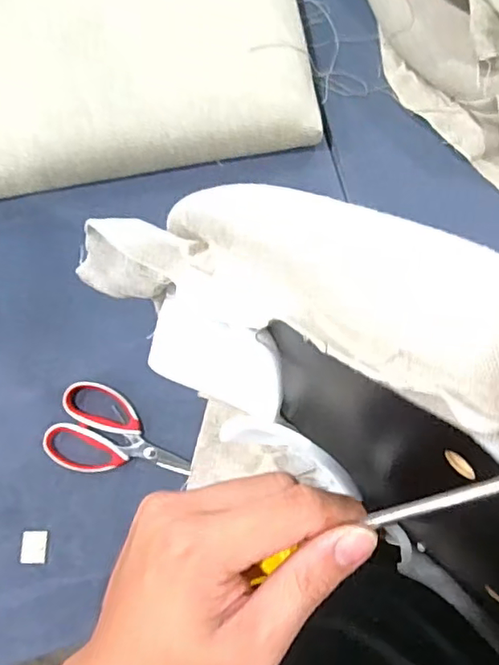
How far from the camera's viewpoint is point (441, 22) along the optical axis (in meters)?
0.668

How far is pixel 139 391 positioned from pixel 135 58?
36.3 cm

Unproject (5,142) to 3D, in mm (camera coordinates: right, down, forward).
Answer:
(-256, -200, 663)

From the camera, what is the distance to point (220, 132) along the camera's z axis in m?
0.680

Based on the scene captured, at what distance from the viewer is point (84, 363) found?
683mm

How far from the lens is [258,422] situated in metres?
0.541

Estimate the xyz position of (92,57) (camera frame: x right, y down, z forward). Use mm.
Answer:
(-162, -289, 651)

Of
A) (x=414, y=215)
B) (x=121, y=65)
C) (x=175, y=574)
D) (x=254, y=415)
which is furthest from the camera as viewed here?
(x=414, y=215)

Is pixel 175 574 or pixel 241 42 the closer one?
pixel 175 574

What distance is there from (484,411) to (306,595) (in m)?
0.102

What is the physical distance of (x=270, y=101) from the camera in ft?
2.185

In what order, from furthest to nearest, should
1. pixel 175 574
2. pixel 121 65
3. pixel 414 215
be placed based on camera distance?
pixel 414 215 → pixel 121 65 → pixel 175 574

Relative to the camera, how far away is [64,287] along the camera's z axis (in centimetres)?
68.5

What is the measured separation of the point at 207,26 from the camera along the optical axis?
0.662 m

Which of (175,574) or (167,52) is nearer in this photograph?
(175,574)

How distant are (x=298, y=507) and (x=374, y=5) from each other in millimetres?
724

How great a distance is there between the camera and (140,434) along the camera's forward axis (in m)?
0.671

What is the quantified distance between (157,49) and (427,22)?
32.0 cm

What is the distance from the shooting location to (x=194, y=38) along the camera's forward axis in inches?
25.95

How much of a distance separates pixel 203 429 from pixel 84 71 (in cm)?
41.0

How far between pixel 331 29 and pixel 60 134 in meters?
0.362

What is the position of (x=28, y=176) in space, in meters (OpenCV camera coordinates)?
(-0.242, -0.171, 0.687)

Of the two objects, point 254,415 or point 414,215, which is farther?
point 414,215
